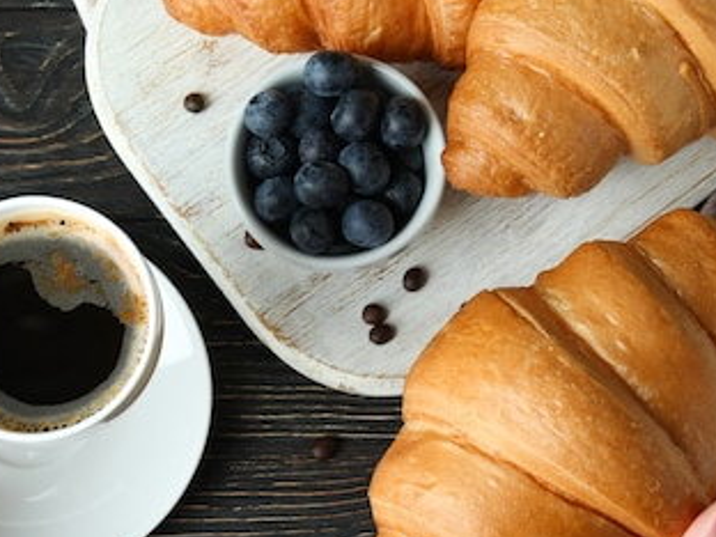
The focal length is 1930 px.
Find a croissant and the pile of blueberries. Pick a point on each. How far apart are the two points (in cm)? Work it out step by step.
Croissant: pixel (565, 441), depth ≈ 60.7 cm
Pile of blueberries: pixel (333, 157), depth ≈ 69.3 cm
Offset in the image plane ≈ 12.2 cm
Depth offset = 69.3 - 60.7 = 8.6 cm
Total distance = sqrt(offset in the image plane^2 + depth offset^2) = sqrt(12.2^2 + 8.6^2) = 14.9 cm
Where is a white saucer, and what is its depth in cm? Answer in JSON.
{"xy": [60, 489], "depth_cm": 72.9}
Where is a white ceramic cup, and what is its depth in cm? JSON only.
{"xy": [30, 324], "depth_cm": 68.4}
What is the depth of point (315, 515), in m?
0.755
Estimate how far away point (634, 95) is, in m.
0.653
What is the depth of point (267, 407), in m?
0.756
